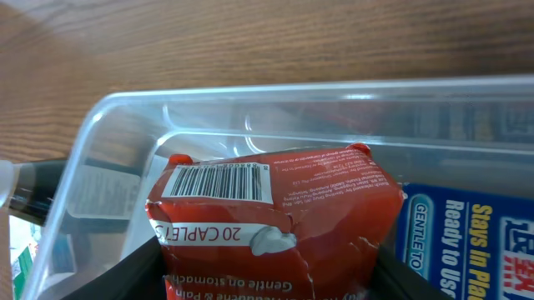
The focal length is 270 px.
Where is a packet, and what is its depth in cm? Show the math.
Location: (271, 222)
Endpoints: (156, 234), (395, 218)
Size in pixels = √((395 − 156)² + (234 − 218)²) = 240 px
True size ≈ 6.3 cm
Distance = focal length × true size / size in pixels = 270 × 6.3 / 240 = 7.1 cm
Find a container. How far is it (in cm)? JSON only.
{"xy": [445, 128], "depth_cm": 14.1}
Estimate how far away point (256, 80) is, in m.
0.207
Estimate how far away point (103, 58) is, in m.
0.316
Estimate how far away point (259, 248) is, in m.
0.067
